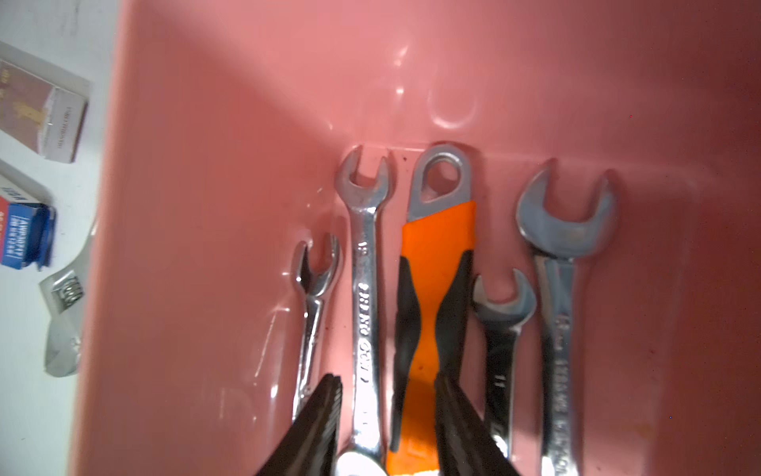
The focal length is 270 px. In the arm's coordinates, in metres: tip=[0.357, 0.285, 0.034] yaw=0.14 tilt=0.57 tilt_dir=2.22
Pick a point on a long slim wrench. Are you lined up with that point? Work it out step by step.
Long slim wrench: pixel (503, 318)
Spot straight below the gripper: (392, 369)
Offset right in the picture ≈ 0.043 m
Offset up in the picture ≈ 0.021 m
Picture right, in the arm's axes = (cos(yaw), sin(yaw)) = (cos(0.14), sin(0.14)) = (0.990, 0.140)
Picture up, in the arm's axes = (-sin(yaw), cos(yaw)) = (-0.140, 0.990)
Move = offset right × picture right + offset up × picture up = 0.043 × (0.990, 0.140) + 0.021 × (-0.140, 0.990) = (0.040, 0.027) m
New position = tip + move = (0.357, 0.285) + (0.040, 0.027) = (0.397, 0.312) m
Distance to move = √(0.040² + 0.027²) = 0.048 m
Lined up (within 0.02 m)? 0.048 ≥ 0.02, so no
